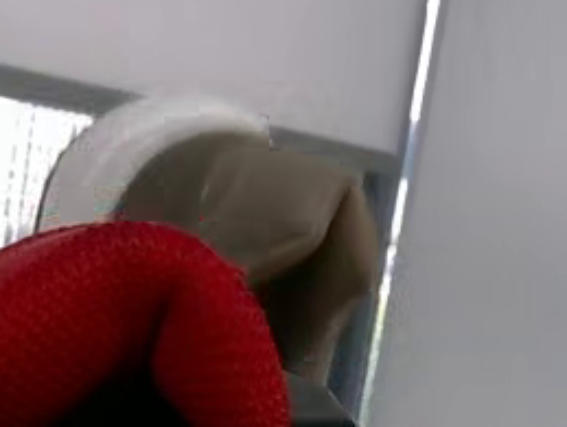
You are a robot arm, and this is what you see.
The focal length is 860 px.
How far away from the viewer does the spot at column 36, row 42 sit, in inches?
34.6 in.
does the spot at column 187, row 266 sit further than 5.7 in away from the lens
No.
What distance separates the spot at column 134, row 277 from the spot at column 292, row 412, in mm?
19 mm.
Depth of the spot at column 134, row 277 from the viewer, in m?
0.067 m.
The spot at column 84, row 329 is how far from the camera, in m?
0.065 m.
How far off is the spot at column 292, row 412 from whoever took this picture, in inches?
3.0 in.
